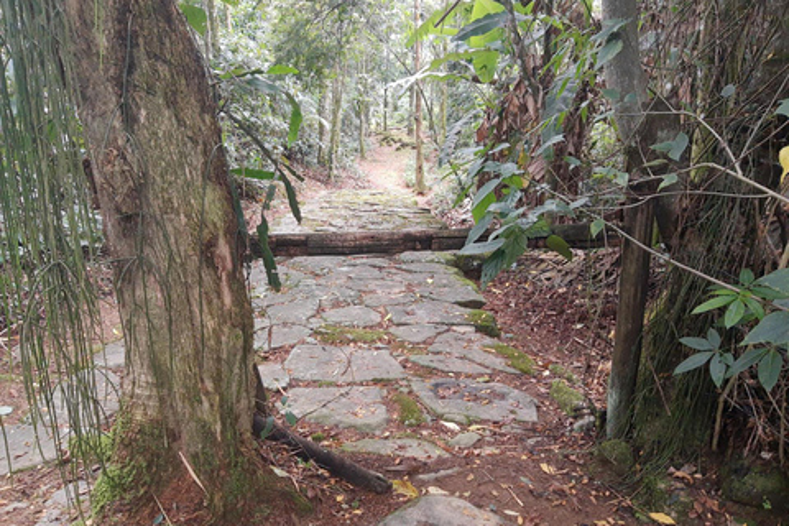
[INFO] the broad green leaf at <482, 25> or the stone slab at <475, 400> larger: stone slab
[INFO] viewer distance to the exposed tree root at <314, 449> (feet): 8.5
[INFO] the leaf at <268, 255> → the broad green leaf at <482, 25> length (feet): 4.3
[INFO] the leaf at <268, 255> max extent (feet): 1.0
